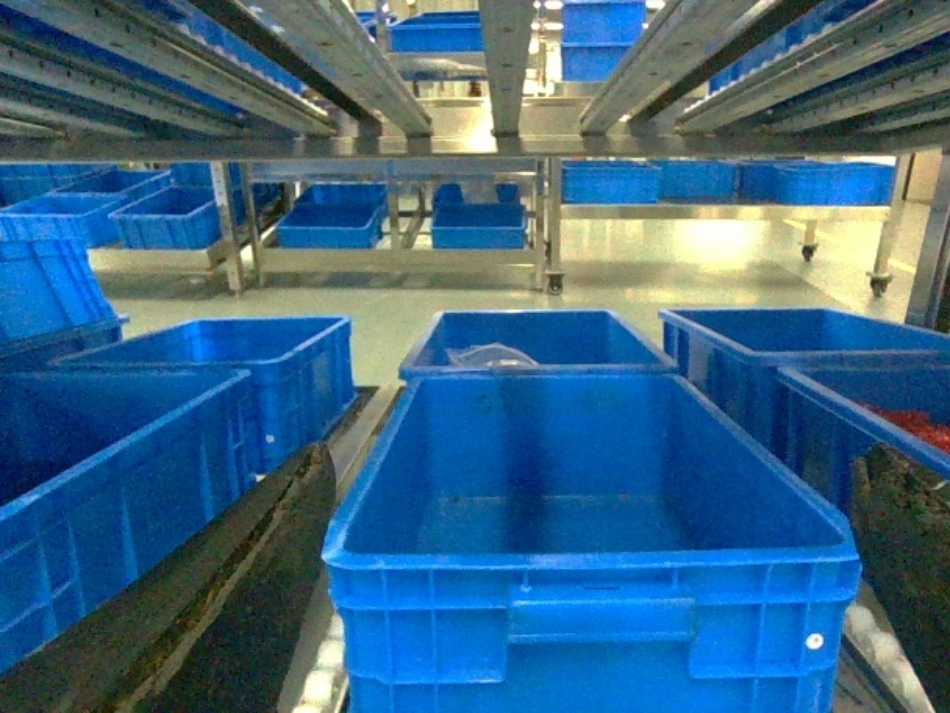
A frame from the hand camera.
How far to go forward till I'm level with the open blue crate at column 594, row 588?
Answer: 15.7 cm
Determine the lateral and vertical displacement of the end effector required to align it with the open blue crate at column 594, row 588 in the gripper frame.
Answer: 3.5 cm right; 21.7 cm down
